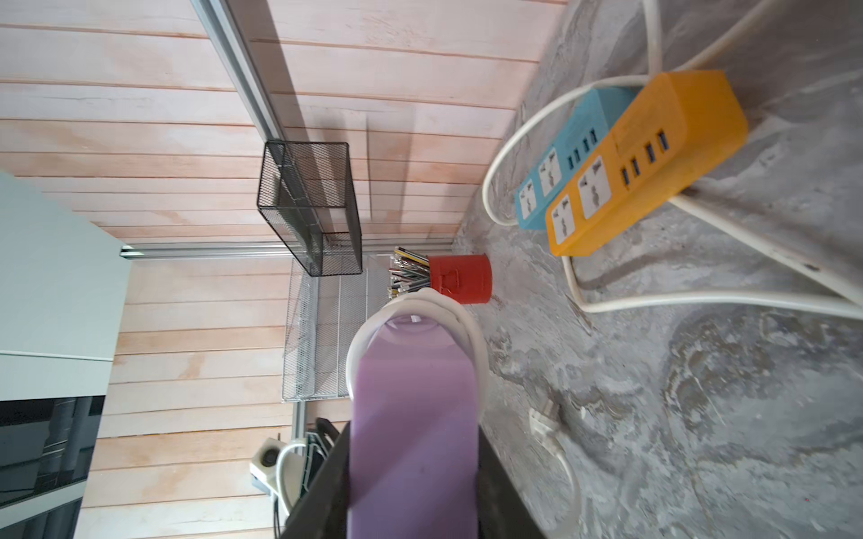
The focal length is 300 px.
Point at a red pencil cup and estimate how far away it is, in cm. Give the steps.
Location: (460, 272)
Edges: (430, 281), (491, 278)
Apparent size = √((491 − 430)² + (281 − 278)²) = 61 px
Actual size ≈ 11.3 cm
Depth = focal length × actual size / apparent size = 300 × 11.3 / 61 = 55.6 cm
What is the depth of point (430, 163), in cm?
59.2
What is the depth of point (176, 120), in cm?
47.7
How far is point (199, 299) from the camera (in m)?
0.85
